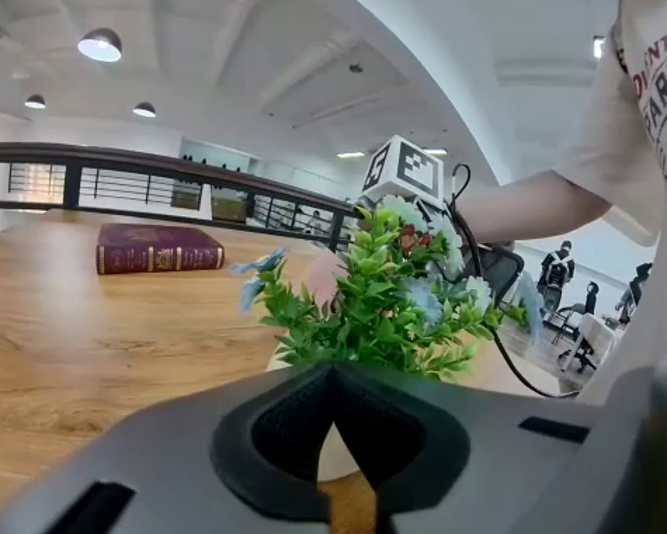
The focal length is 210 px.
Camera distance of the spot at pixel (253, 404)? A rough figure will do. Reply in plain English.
The estimated depth of the spot at pixel (253, 404) from the camera is 6 cm.
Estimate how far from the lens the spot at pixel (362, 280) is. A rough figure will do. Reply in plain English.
Seen from the camera, the spot at pixel (362, 280) lies at a depth of 12 cm.
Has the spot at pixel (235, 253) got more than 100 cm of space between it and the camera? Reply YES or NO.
NO
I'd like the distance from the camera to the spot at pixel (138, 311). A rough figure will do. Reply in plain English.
In camera coordinates, the spot at pixel (138, 311) has a depth of 20 cm.
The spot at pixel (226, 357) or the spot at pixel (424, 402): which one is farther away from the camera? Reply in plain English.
Seen from the camera, of the spot at pixel (226, 357) and the spot at pixel (424, 402) the further one is the spot at pixel (226, 357).
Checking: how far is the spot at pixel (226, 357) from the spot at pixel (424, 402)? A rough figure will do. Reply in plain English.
The segment joining the spot at pixel (226, 357) and the spot at pixel (424, 402) has a length of 19 cm.
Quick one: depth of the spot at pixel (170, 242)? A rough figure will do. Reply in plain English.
From the viewpoint of this photo, the spot at pixel (170, 242) is 32 cm away.
